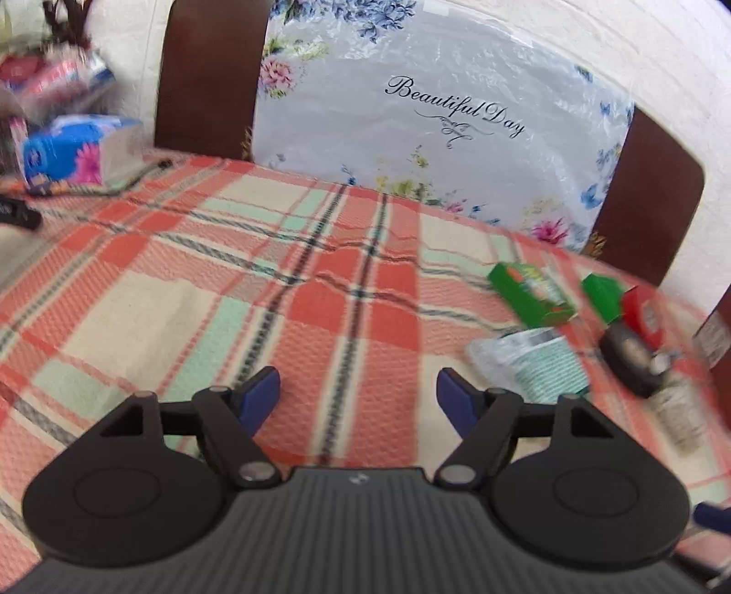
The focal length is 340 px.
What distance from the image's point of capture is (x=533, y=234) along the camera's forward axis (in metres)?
0.40

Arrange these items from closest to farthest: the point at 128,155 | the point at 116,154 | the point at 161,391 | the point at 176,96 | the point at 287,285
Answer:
the point at 161,391, the point at 287,285, the point at 116,154, the point at 128,155, the point at 176,96

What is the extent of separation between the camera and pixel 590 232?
0.38m

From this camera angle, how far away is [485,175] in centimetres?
36.4

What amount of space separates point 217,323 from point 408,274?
0.441 ft

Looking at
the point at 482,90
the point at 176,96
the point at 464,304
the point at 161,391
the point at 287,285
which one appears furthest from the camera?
the point at 176,96

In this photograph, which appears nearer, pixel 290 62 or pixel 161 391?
pixel 161 391

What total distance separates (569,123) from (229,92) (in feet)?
1.34

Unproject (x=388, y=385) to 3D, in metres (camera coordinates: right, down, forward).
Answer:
(0.016, 0.044, 0.163)

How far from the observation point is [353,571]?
3.8 cm

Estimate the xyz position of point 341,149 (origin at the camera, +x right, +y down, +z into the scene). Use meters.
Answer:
(-0.017, -0.169, 0.371)

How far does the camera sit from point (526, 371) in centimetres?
15.5

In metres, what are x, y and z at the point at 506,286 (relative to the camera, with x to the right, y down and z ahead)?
(0.110, -0.006, 0.232)

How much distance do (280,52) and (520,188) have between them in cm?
32.3

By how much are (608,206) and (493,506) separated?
463 mm

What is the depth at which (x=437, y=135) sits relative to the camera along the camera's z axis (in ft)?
1.13

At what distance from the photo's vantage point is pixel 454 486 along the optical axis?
58 mm

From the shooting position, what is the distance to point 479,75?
0.30 metres

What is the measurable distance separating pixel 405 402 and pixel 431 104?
12.45 inches

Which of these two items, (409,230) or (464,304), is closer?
(464,304)

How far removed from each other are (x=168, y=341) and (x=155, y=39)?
1.462 feet

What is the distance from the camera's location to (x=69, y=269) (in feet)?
0.54

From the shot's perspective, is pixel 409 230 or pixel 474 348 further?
pixel 409 230
